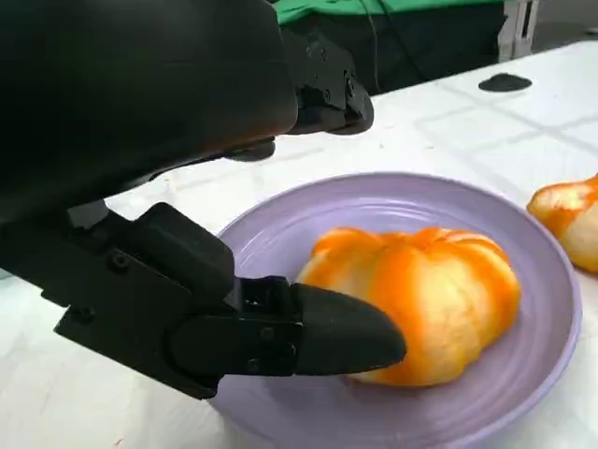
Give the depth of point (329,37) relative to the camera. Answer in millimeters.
About 642 mm from the camera.
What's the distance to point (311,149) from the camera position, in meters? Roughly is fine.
0.42 m or so.
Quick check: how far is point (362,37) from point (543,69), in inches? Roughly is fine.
I get 12 in.
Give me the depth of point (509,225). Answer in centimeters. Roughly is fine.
Around 21 cm.
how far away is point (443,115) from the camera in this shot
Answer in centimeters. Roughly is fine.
About 43 cm.
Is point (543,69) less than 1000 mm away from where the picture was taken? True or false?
true
